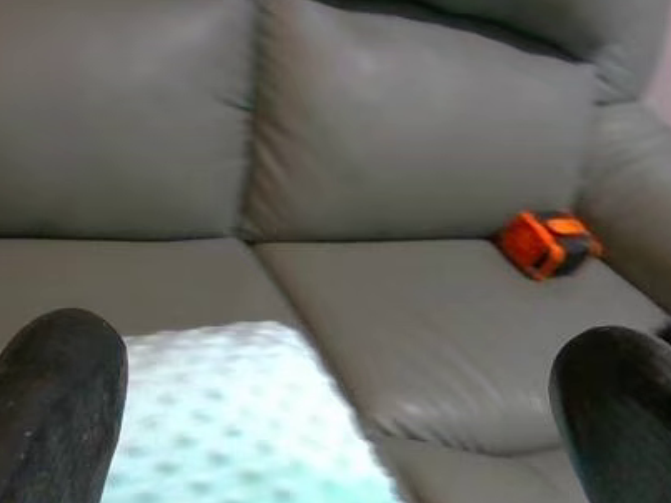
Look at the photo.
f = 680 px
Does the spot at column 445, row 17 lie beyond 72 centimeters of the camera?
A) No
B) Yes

B) Yes

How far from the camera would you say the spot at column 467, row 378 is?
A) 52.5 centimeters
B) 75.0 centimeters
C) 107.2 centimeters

B) 75.0 centimeters

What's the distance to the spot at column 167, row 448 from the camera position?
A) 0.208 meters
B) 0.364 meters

B) 0.364 meters

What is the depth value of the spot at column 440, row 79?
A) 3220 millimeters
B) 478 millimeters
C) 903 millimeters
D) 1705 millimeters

C) 903 millimeters

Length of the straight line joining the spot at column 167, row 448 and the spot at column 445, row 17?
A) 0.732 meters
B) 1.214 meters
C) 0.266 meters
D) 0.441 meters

A) 0.732 meters

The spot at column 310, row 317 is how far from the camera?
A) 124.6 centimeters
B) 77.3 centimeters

B) 77.3 centimeters

